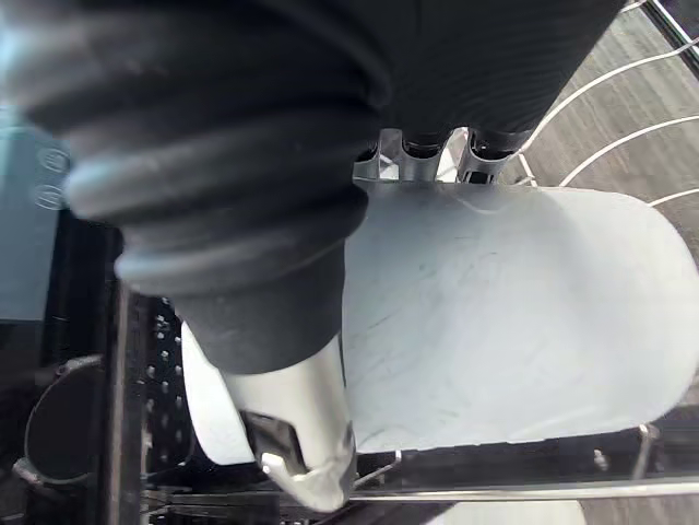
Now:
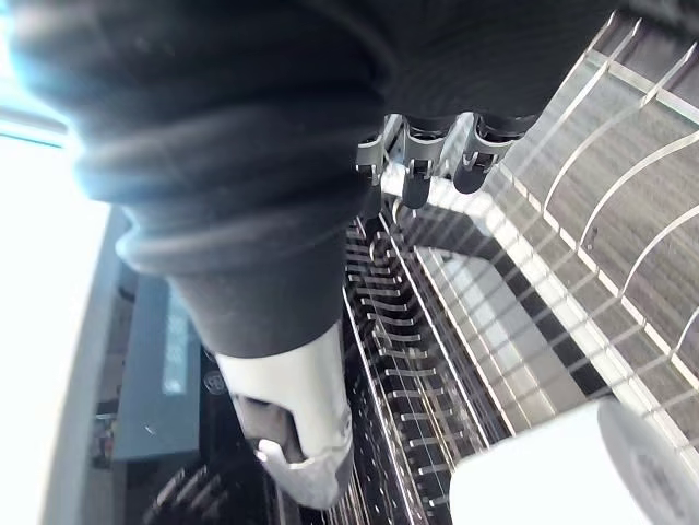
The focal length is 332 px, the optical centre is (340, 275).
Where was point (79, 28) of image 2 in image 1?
on the gripper
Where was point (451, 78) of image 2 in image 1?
on the gripper
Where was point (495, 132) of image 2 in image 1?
on the gripper
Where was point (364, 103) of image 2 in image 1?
on the gripper
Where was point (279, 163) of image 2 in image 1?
on the gripper
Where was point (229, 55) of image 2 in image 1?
on the gripper
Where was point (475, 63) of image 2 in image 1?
on the gripper
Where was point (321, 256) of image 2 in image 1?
on the gripper
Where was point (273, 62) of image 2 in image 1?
on the gripper
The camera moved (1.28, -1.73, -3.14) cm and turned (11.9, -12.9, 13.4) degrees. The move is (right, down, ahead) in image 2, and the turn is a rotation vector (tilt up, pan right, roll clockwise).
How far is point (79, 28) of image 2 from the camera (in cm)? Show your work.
Match in image 1: it moves with the camera, so can't triangulate
Depth ≈ 3.7 cm
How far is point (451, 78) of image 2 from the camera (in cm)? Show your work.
Match in image 1: it moves with the camera, so can't triangulate
Depth ≈ 6.8 cm
